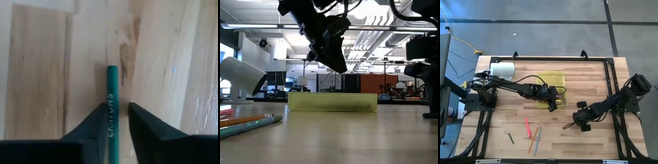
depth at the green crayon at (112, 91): 94 mm
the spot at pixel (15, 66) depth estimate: 87 mm
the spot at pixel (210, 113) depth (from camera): 113 mm
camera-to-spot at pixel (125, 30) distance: 96 mm
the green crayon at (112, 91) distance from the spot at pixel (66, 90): 29 mm
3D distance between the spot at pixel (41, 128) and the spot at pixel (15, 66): 42 mm
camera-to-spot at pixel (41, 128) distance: 93 mm
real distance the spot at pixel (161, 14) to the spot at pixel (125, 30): 27 mm
